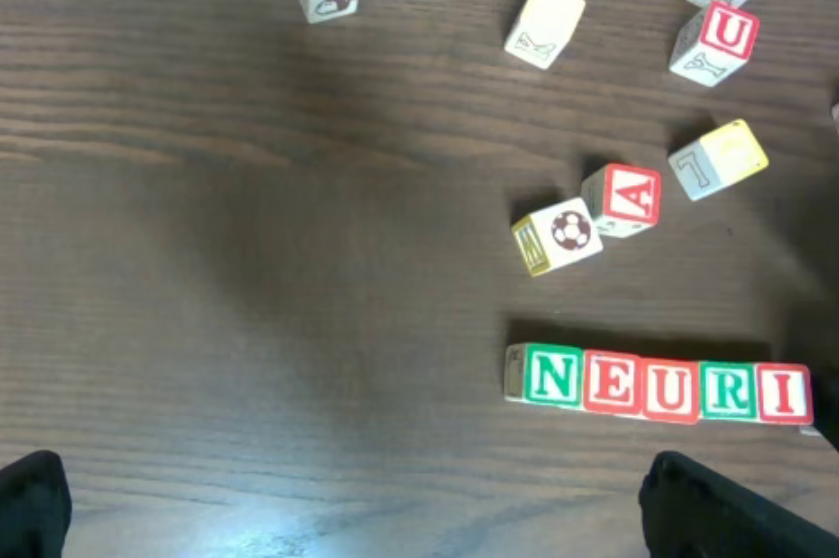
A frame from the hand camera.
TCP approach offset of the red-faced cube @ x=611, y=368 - 17.1 cm
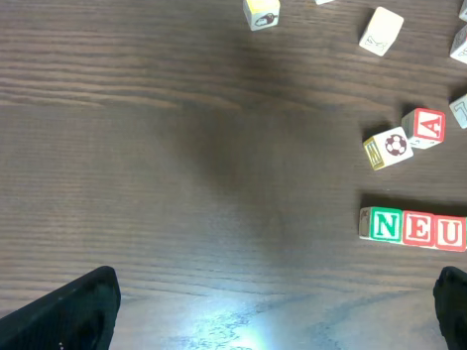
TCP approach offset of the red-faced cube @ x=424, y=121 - 22.5 cm
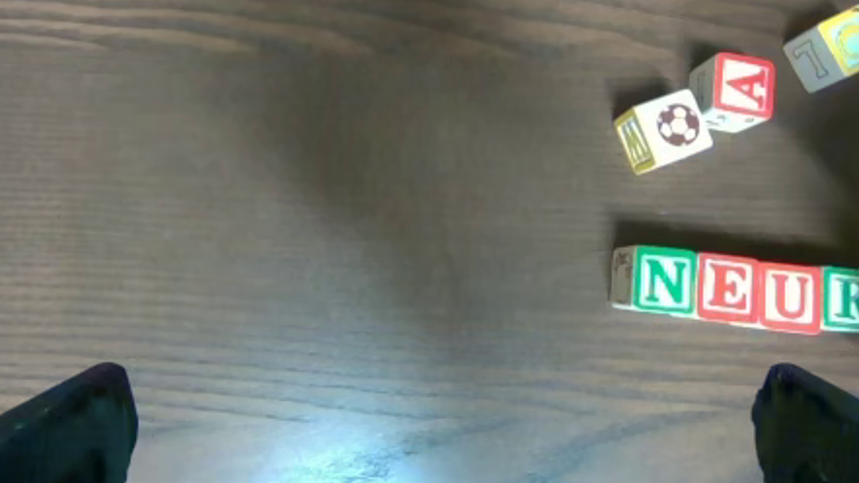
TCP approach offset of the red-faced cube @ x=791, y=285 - 16.9 cm
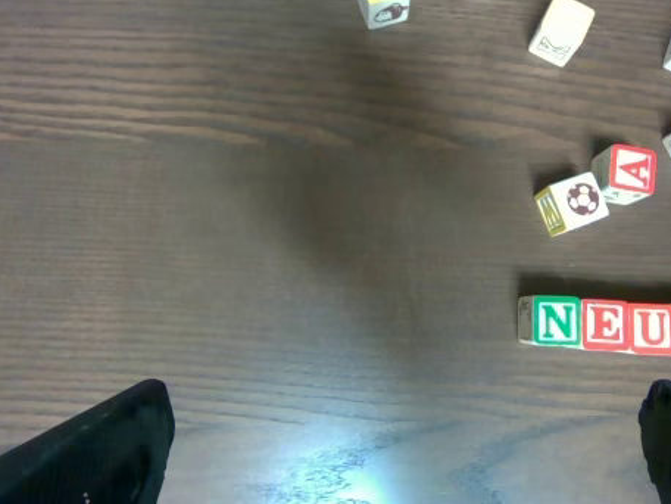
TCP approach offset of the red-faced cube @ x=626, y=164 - 22.5 cm
